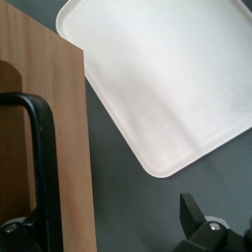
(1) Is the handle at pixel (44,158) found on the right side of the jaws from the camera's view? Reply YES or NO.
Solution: NO.
